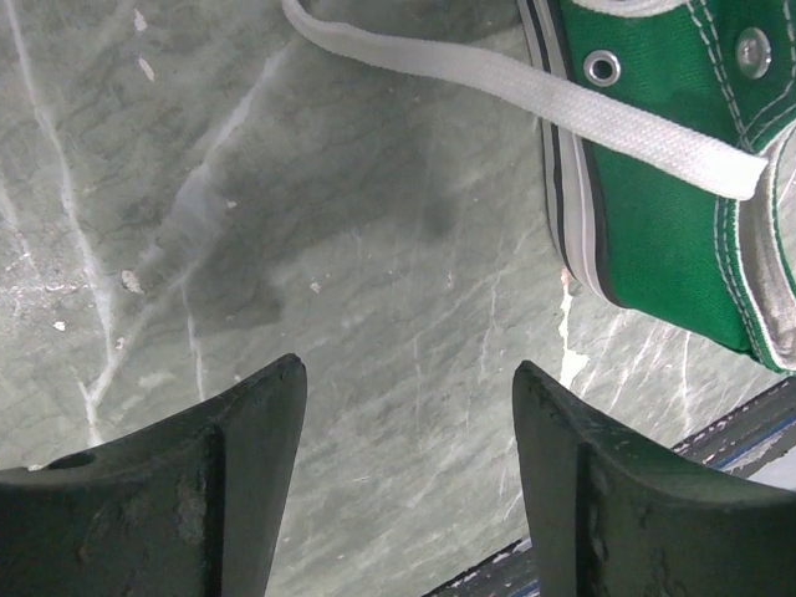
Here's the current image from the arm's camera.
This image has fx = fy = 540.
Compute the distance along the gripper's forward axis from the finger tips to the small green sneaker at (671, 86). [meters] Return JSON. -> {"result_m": 0.031}
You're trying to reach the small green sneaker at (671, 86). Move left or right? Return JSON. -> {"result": "right"}
